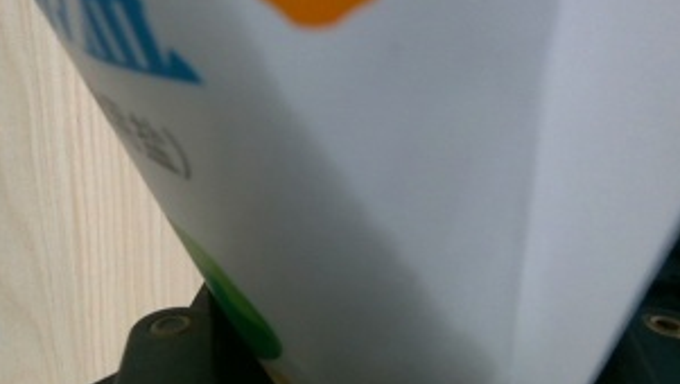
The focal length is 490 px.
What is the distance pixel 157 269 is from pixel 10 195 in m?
0.121

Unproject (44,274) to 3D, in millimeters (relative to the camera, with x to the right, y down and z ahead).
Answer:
(-130, 36, 215)

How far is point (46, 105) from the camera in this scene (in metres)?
0.213

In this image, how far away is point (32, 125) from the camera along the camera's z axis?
206mm

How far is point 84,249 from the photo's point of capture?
24.1 centimetres

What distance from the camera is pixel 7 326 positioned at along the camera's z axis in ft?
0.650

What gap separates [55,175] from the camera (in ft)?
0.719

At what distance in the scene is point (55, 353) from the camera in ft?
0.736

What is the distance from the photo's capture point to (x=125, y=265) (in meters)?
0.273

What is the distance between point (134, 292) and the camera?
284 mm

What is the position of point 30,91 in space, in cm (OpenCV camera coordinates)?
(-12.7, -4.1, 20.3)

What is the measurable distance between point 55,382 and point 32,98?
12.9 cm

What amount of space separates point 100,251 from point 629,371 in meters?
0.249

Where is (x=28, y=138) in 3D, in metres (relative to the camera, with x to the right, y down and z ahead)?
(-0.129, -0.022, 0.204)

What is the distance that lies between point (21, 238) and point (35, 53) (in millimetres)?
77

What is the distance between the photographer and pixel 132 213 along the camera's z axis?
0.907 ft
